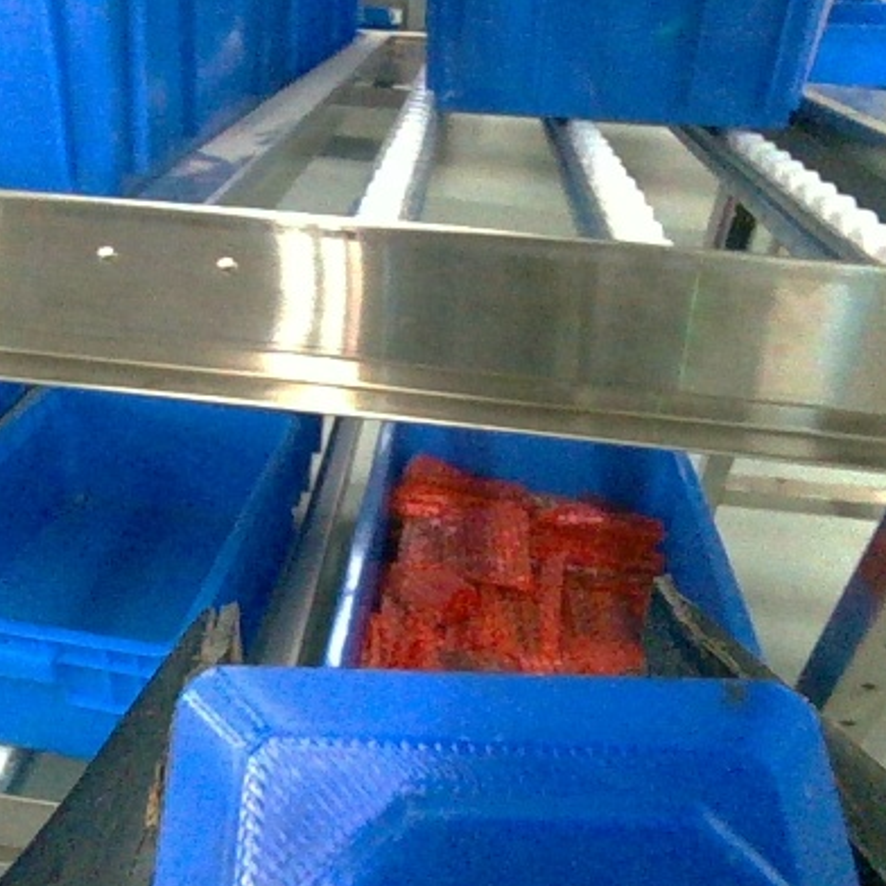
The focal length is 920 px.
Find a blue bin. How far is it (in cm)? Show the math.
Pixel: (374, 814)
Edge pixels: (166, 811), (839, 811)
Size in pixels = 839 - 166 = 673 px
Actual size ~ 4.7 cm
Depth = focal length * actual size / size in pixels = 920 * 4.7 / 673 = 6.4 cm
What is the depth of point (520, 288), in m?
0.42
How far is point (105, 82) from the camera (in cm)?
45.2
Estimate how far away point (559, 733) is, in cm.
6.4
